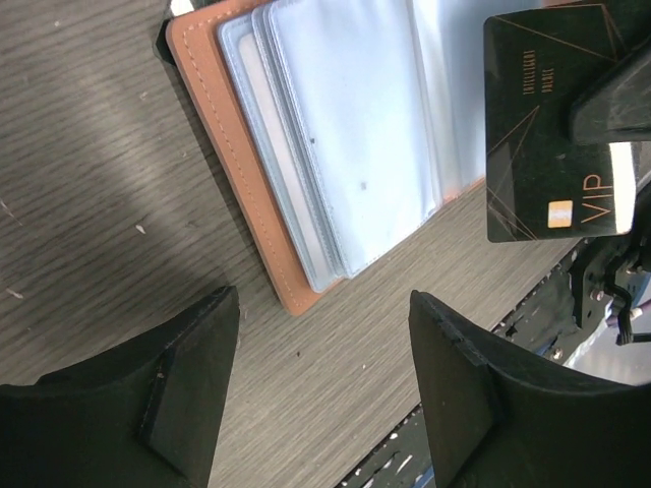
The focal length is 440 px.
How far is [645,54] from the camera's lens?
0.138 metres

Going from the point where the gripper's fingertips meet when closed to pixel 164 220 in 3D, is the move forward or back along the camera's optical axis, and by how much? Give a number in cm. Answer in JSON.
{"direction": "back", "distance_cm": 1.9}

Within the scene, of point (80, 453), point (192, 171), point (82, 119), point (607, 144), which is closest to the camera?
point (80, 453)

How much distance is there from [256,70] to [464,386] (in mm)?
98

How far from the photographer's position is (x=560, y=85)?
6.00 inches

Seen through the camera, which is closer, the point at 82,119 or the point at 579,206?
the point at 82,119

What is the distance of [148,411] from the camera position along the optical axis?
7.7 cm

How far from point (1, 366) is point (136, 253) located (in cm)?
4.5

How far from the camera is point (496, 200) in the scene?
173mm

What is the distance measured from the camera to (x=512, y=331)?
289 millimetres

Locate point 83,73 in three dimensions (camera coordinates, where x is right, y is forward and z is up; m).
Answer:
(-0.059, 0.108, 0.042)

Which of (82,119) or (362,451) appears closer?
(82,119)

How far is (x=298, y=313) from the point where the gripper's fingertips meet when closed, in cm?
1.9

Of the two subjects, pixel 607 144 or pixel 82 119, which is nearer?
pixel 82 119

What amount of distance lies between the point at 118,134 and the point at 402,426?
209mm

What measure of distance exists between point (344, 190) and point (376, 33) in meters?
0.053

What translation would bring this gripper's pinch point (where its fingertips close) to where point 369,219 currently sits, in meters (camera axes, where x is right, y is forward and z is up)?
(0.018, 0.013, 0.028)

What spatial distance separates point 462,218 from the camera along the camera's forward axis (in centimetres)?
21.9

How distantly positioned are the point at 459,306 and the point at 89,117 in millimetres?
199

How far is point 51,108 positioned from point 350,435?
189mm

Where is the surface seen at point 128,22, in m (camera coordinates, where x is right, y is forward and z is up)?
(-0.049, 0.110, 0.055)

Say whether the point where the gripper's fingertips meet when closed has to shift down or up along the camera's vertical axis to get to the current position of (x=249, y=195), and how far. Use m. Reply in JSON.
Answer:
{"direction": "up", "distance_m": 0.034}

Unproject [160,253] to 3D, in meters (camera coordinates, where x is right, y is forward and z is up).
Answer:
(-0.050, 0.133, -0.003)

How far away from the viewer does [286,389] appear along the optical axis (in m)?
0.183

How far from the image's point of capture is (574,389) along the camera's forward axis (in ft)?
0.204

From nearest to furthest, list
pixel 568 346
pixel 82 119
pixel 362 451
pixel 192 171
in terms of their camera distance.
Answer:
1. pixel 82 119
2. pixel 192 171
3. pixel 362 451
4. pixel 568 346

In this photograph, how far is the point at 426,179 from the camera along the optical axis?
0.584 ft
